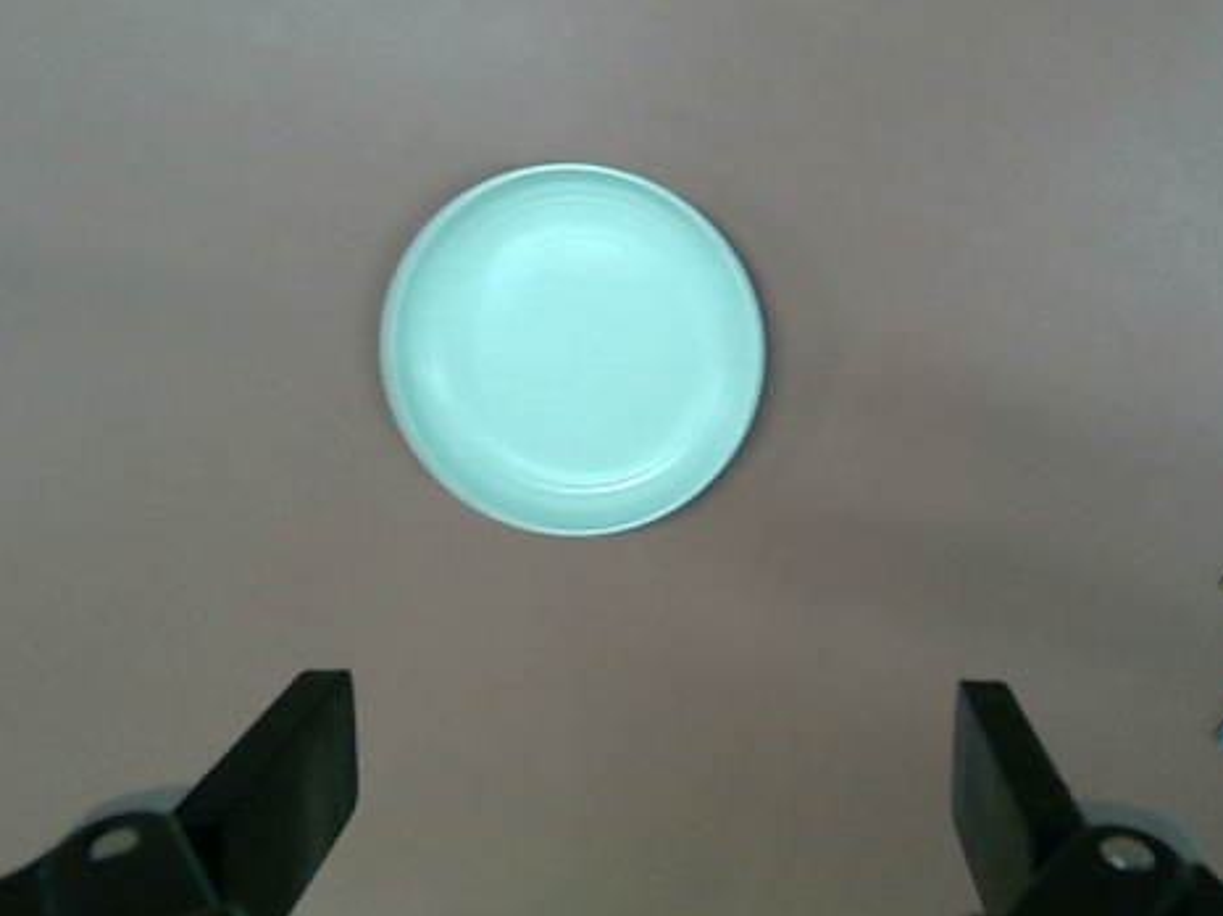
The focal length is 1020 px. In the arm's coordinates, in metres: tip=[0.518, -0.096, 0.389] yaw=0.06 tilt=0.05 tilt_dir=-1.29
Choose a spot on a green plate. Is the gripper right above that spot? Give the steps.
Green plate: pixel (569, 330)
Going straight down, the gripper lands at: (694, 357)
Offset right in the image ≈ -0.067 m
Offset up in the image ≈ 0.016 m
Image right, in the arm's axes = (cos(yaw), sin(yaw)) = (cos(0.06), sin(0.06)) = (0.998, 0.060)
Image up, in the arm's axes = (-sin(yaw), cos(yaw)) = (-0.060, 0.998)
Move = offset right × image right + offset up × image up = -0.067 × (0.998, 0.060) + 0.016 × (-0.060, 0.998) = (-0.068, 0.012) m
Goal = tip + move = (0.518, -0.096) + (-0.068, 0.012) = (0.450, -0.084) m
Distance to move = √((-0.068)² + 0.012²) = 0.069 m
Lined up (within 0.02 m)? 0.069 ≥ 0.02, so no
